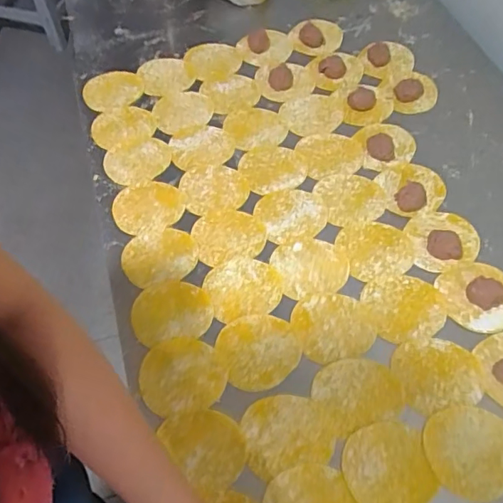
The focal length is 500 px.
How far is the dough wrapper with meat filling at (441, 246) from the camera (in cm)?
58.4
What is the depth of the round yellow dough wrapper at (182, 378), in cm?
51.1
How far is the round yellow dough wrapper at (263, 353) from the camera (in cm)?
52.5
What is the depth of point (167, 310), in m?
0.549
